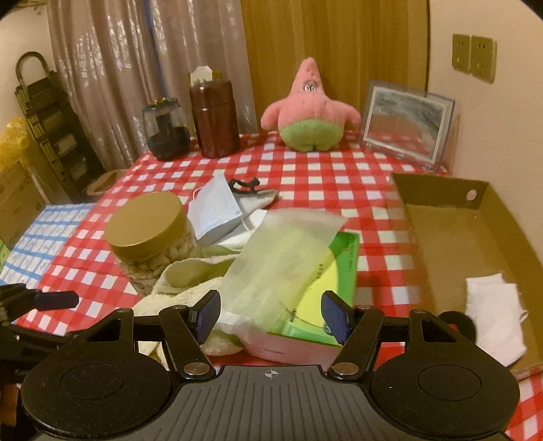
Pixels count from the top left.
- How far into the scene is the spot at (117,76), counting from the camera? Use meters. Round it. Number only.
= 1.29
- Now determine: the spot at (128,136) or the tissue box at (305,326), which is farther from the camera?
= spot at (128,136)
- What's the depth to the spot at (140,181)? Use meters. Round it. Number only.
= 0.57
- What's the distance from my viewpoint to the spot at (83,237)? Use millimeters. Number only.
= 430
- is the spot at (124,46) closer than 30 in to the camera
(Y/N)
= N
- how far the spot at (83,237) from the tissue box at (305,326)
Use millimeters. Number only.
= 492
